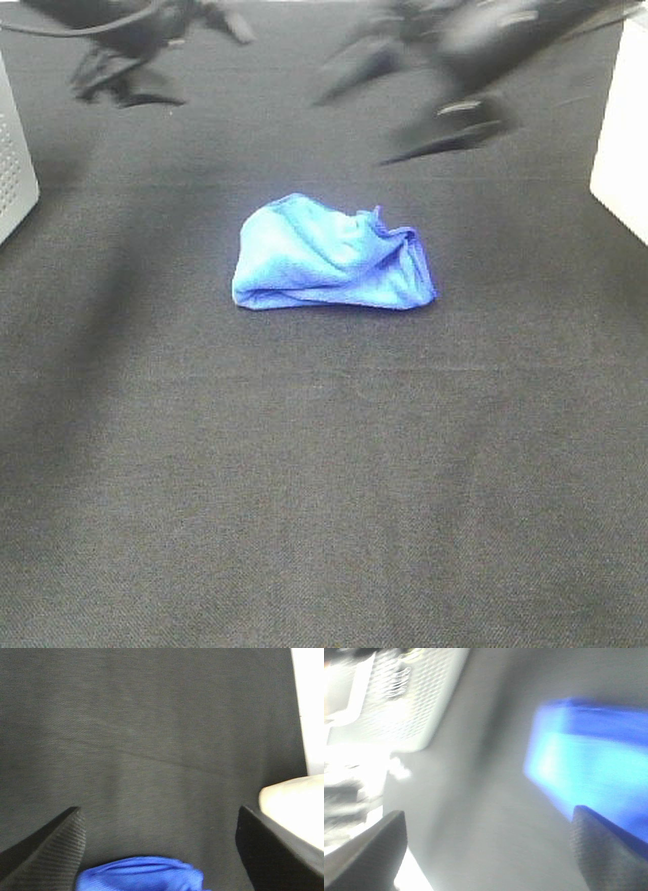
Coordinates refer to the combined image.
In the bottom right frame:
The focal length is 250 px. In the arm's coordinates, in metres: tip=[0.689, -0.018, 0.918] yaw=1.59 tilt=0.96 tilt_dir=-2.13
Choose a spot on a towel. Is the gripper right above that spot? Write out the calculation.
Towel: at (587, 759)
Where the gripper would land: (625, 808)
Error right in the picture ≈ -0.032 m
Error up in the picture ≈ 0.047 m
Picture right, in the arm's axes = (cos(yaw), sin(yaw)) = (cos(1.59), sin(1.59)) = (-0.019, 1.000)
Picture up, in the arm's axes = (-sin(yaw), cos(yaw)) = (-1.000, -0.019)
Move = error right * picture right + error up * picture up = -0.032 * (-0.019, 1.000) + 0.047 * (-1.000, -0.019) = (-0.046, -0.033) m
Target = tip + move = (0.689, -0.018) + (-0.046, -0.033) = (0.643, -0.051) m
Length of the move = sqrt((-0.046)^2 + (-0.033)^2) = 0.057 m
Lined up (within 0.02 m)? 0.057 >= 0.02, so no
